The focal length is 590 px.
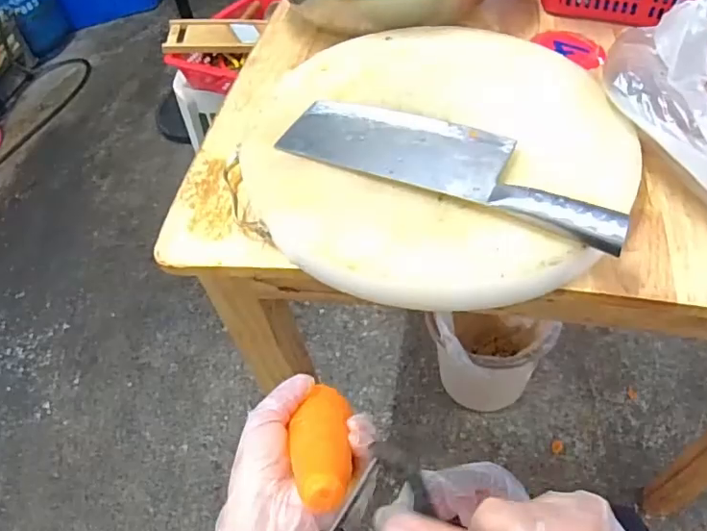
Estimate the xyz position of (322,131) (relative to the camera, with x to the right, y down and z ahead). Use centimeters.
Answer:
(-2.8, -12.6, 54.3)

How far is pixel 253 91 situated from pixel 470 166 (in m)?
0.31

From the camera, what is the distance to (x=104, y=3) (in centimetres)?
222.4

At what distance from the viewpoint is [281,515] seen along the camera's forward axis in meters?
0.31

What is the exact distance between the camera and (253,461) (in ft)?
1.07

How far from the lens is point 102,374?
129.2cm

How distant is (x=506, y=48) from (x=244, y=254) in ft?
1.19

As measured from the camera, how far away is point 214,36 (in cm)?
115.9

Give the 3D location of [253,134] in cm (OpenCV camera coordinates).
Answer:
(-9.6, -12.9, 56.1)

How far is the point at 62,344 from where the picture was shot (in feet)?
4.39

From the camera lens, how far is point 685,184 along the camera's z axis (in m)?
0.52

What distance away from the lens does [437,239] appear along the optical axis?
45.7cm

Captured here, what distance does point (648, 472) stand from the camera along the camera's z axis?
108.3 centimetres

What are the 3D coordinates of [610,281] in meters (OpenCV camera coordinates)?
(0.213, 0.007, 0.462)

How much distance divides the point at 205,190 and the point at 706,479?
2.865 feet
